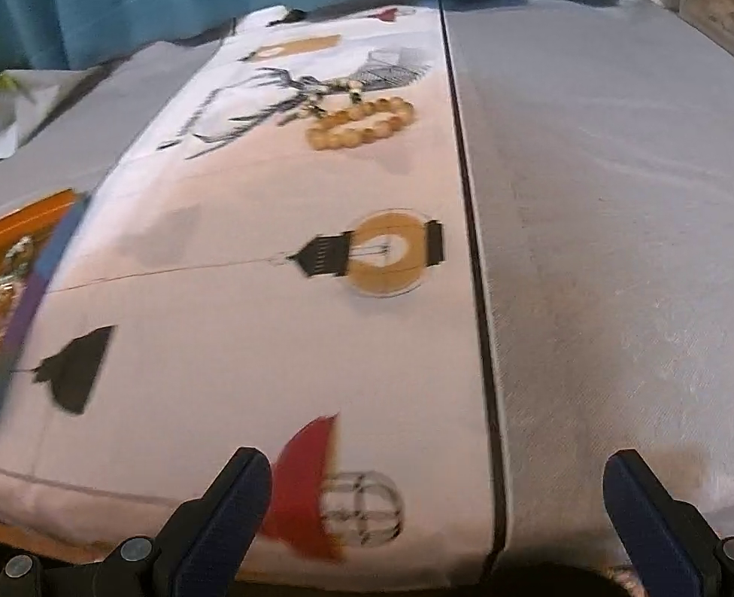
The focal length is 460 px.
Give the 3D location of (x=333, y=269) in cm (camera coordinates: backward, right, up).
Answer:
(-22.9, -1.7, 1.5)

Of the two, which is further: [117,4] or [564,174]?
[117,4]

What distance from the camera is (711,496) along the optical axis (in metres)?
0.123

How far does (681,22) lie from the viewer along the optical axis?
0.435 metres

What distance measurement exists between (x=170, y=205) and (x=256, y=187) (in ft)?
0.225

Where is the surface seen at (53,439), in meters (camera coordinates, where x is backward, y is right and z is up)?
(-0.194, -0.167, -0.069)

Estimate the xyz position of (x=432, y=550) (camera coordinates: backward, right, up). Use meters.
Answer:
(-0.141, 0.020, -0.086)

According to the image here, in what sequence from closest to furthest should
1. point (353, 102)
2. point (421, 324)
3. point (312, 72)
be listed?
point (421, 324) → point (353, 102) → point (312, 72)

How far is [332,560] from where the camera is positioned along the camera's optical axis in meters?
0.146

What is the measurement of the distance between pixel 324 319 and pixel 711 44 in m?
0.558

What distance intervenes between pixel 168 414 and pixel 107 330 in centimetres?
8.1

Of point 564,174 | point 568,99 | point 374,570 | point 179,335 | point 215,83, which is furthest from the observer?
point 215,83

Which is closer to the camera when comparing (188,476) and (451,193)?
(188,476)

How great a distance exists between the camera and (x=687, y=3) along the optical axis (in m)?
0.444

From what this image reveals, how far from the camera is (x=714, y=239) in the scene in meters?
0.195

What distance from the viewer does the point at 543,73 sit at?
34.7 centimetres

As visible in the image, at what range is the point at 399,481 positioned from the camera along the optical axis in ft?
0.503

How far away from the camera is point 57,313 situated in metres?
0.257

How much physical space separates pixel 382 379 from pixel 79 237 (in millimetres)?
280

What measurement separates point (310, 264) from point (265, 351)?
0.175ft

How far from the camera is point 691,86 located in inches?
12.17

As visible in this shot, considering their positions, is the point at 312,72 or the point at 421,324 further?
the point at 312,72

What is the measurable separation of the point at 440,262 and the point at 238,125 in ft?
0.814
